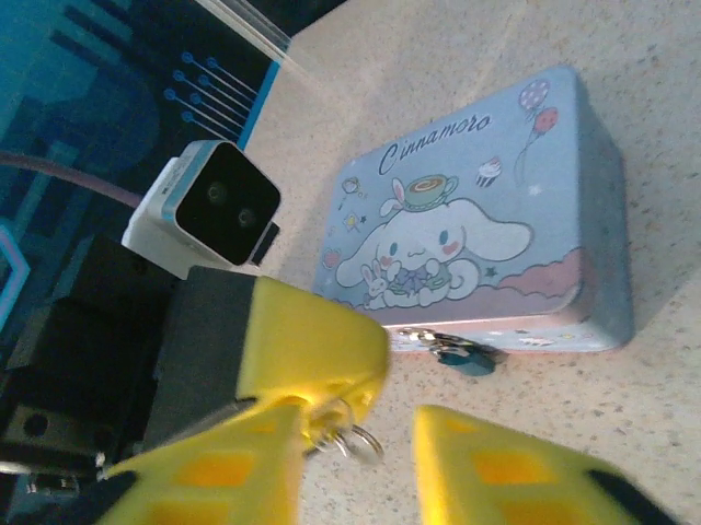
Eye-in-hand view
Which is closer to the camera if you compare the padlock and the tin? the tin
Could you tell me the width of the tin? 18.6 centimetres
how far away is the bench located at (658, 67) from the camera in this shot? 25.0 centimetres
